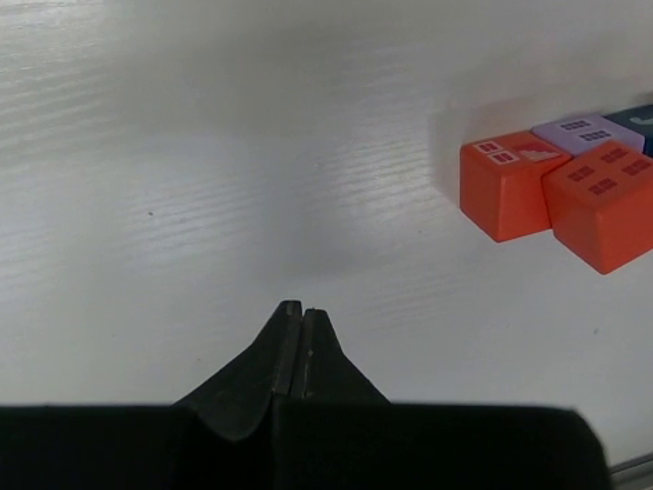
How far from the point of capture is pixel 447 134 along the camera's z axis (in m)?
0.21

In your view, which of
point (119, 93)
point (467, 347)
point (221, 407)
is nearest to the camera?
point (221, 407)

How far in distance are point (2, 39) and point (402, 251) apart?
15.9cm

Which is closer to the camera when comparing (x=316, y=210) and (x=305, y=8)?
(x=305, y=8)

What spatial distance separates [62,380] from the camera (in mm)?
215

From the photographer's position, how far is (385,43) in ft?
0.61

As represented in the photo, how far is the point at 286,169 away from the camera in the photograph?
0.649 feet

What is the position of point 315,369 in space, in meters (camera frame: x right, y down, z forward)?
(-0.002, 0.022, 0.097)

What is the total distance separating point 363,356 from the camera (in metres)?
0.25

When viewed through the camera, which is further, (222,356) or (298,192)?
(222,356)

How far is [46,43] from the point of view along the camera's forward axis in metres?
0.16

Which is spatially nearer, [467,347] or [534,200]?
[534,200]

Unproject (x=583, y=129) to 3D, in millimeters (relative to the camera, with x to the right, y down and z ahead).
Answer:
(100, -45, 211)

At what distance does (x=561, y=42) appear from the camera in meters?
0.20

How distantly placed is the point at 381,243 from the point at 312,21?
3.61 inches

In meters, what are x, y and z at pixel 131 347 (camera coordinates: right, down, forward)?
(-0.078, 0.041, 0.216)

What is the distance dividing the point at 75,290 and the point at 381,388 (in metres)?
0.15

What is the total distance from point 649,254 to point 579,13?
0.455ft

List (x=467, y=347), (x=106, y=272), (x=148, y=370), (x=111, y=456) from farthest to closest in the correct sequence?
(x=467, y=347) > (x=148, y=370) > (x=106, y=272) > (x=111, y=456)

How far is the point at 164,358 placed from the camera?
22.3 centimetres

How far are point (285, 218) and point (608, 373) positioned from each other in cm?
22.9

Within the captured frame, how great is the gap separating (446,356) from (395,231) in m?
0.08

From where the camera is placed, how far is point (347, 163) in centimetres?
20.3
